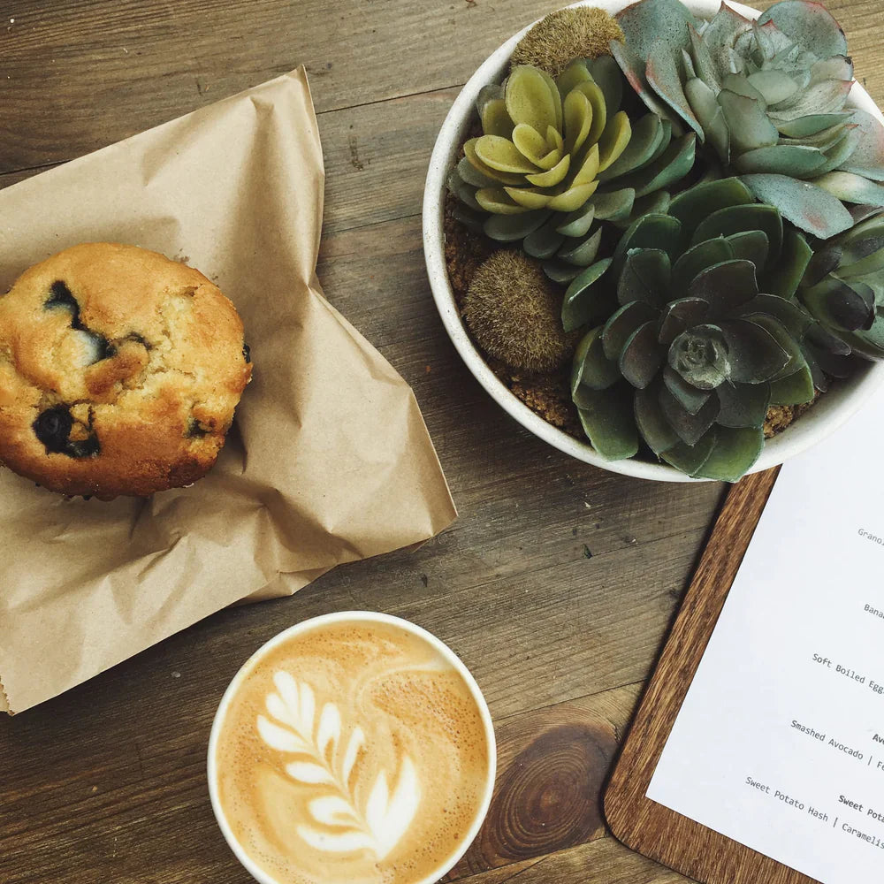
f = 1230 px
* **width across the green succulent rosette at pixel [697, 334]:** 9.0 centimeters
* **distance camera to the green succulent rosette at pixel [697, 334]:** 38.2 centimeters
